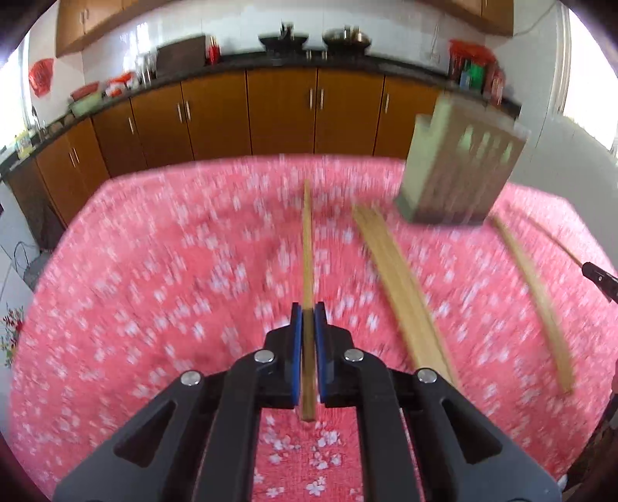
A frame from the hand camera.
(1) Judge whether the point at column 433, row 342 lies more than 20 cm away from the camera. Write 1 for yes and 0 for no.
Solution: 0
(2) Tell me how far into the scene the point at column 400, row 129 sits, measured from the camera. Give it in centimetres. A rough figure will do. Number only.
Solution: 125
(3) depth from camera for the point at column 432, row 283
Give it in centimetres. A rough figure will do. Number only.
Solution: 19
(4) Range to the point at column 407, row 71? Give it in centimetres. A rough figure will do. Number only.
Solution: 102
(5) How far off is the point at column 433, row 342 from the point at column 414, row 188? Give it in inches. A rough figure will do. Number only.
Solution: 6
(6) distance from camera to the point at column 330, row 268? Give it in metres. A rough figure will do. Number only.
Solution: 0.20
